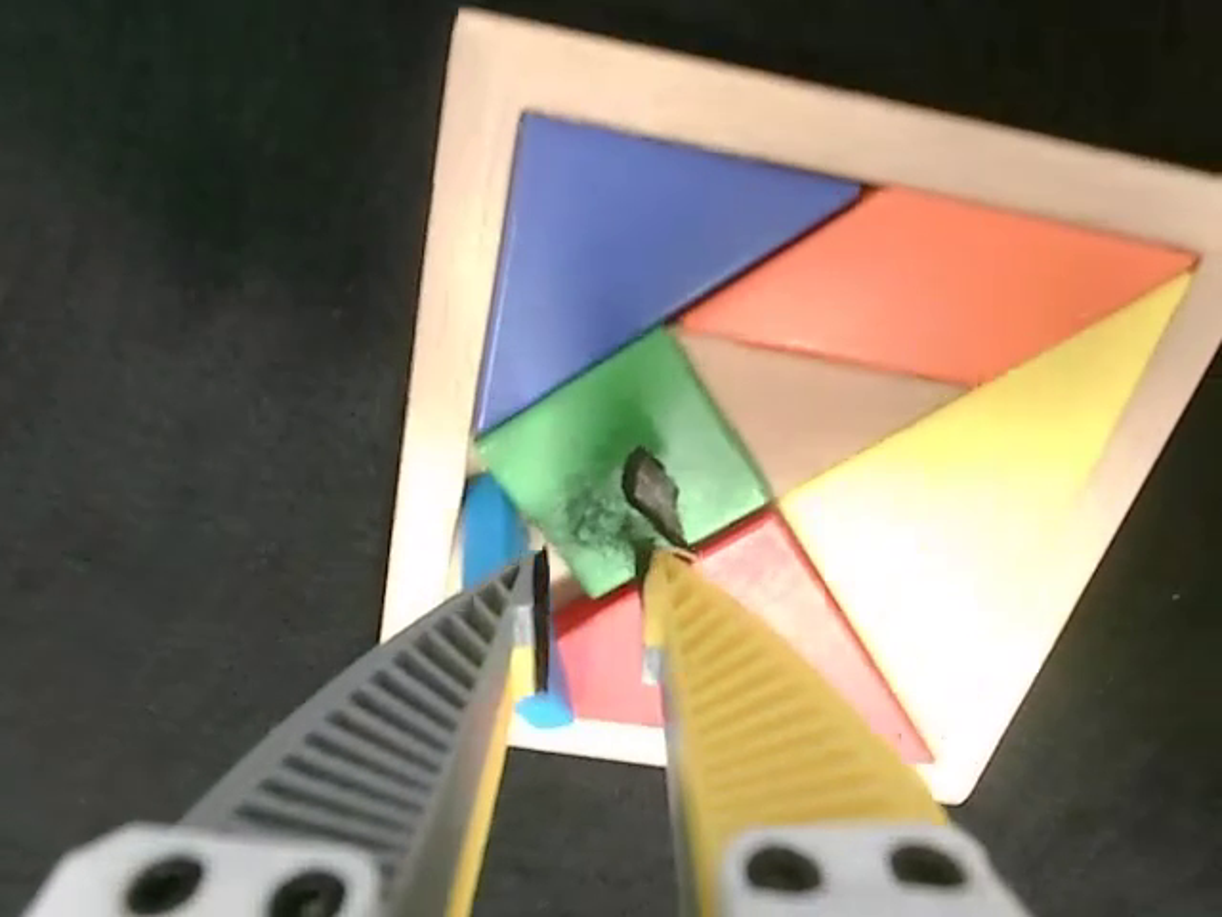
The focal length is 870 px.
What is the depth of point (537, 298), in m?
0.12
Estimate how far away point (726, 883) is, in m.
0.07
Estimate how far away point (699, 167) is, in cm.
11.6
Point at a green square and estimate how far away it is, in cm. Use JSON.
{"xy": [583, 449], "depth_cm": 13.5}
